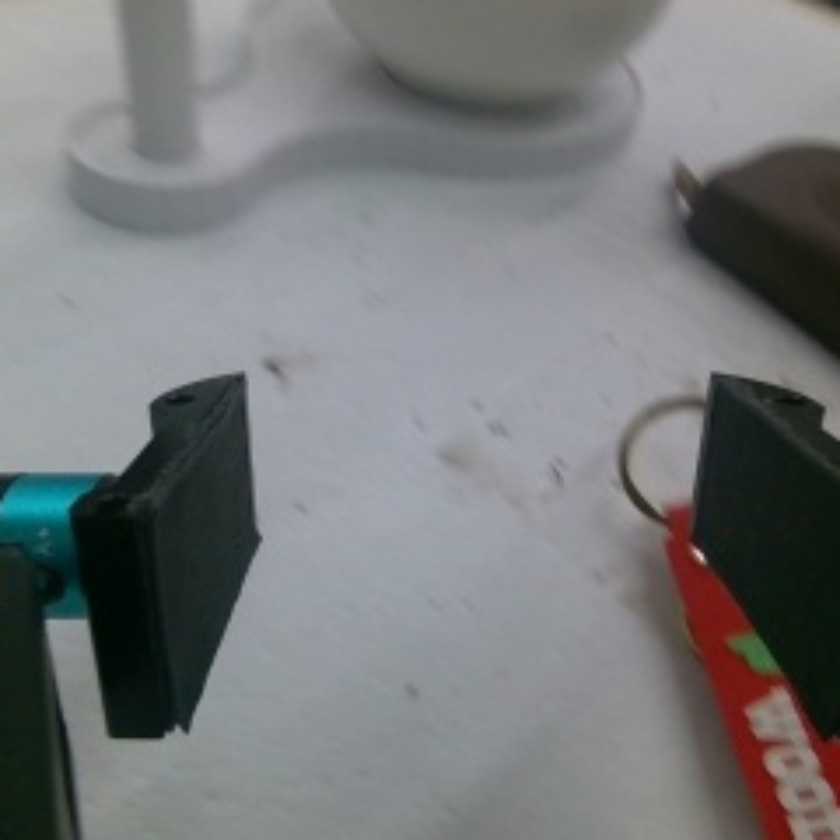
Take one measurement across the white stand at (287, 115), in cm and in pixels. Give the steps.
Real span ≈ 20.8 cm
Edges: (82, 115), (638, 115)
Span in the image = 638 − 82 = 556 px
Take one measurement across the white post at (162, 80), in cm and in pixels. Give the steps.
Real span ≈ 1.6 cm
Edges: (130, 83), (189, 79)
Span in the image = √((189 − 130)² + (83 − 79)²) = 59 px
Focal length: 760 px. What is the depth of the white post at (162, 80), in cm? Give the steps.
Depth = focal length × real span ÷ span in the image = 760 × 1.6 ÷ 59 = 20.6 cm
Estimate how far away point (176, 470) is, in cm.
7.8
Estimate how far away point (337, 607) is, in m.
0.148
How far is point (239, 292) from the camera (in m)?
0.210
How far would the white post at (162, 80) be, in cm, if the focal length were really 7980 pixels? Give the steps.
Depth = focal length × real span ÷ span in the image = 7980 × 1.6 ÷ 59 = 216.4 cm
